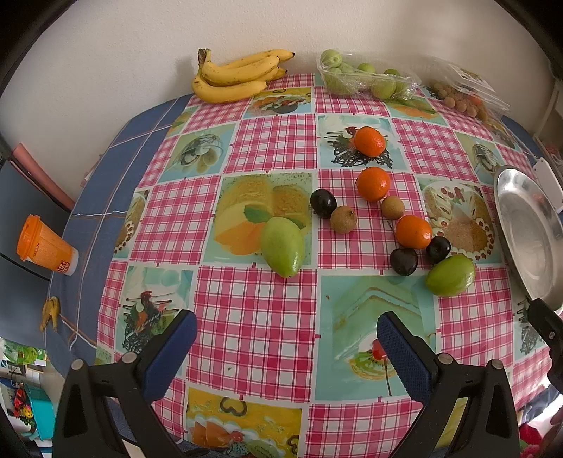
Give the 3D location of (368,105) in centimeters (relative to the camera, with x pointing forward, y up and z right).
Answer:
(28.6, 23.9, 14.1)

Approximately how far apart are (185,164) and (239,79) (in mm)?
204

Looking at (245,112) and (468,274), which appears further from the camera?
(245,112)

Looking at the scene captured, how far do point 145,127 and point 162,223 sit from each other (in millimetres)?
359

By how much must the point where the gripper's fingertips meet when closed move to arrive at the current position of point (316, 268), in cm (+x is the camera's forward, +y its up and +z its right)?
(6.8, 1.6, 2.9)

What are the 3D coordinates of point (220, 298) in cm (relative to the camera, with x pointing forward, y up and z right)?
(19.9, -5.0, -6.3)

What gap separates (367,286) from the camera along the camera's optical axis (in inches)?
7.23

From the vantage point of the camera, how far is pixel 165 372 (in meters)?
0.068

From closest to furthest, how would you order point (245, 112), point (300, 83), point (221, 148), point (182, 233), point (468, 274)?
point (468, 274) → point (182, 233) → point (221, 148) → point (245, 112) → point (300, 83)

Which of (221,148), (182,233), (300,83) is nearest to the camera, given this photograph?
(182,233)

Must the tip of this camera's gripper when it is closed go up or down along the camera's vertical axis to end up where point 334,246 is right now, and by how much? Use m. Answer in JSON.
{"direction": "up", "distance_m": 0.036}

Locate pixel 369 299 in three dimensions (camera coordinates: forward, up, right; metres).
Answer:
(0.179, -0.046, 0.075)

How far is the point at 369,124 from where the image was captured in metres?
0.268

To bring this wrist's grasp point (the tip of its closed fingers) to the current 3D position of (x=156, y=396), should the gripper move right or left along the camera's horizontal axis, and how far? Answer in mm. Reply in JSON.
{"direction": "left", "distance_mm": 49}

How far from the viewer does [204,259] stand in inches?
8.60

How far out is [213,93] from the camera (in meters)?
0.333

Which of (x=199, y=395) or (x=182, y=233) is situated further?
(x=182, y=233)

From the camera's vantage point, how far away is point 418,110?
10.75 inches

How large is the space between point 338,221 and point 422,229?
8.0 centimetres

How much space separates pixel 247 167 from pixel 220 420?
0.290m

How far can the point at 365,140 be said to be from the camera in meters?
0.220

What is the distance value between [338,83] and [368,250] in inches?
11.25

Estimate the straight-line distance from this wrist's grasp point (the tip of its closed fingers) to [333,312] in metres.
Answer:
0.068

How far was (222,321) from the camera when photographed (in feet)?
0.621

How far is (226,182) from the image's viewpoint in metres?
0.256

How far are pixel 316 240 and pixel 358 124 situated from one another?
200mm

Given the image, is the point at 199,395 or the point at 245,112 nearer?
the point at 199,395
